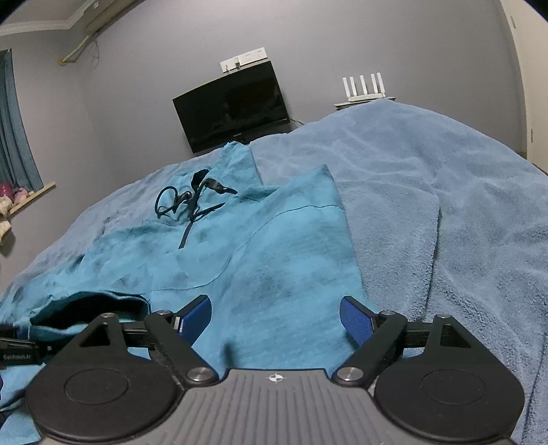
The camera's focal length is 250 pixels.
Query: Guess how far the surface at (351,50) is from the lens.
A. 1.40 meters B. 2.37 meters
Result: A.
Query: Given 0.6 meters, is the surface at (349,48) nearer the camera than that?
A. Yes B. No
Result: B.
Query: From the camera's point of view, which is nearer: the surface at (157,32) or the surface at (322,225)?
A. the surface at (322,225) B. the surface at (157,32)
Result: A.
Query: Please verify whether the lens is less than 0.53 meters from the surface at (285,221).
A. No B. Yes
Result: B.
